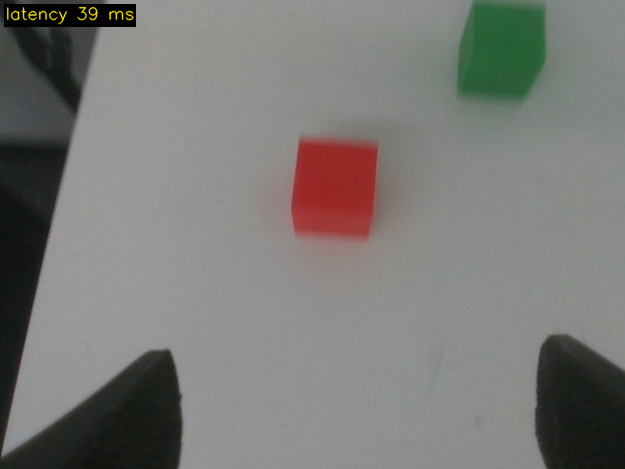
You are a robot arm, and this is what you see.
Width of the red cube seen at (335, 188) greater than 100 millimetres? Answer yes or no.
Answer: No
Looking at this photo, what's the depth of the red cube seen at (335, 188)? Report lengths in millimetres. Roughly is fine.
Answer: Approximately 350 millimetres
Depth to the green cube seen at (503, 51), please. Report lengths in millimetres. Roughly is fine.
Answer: Approximately 384 millimetres
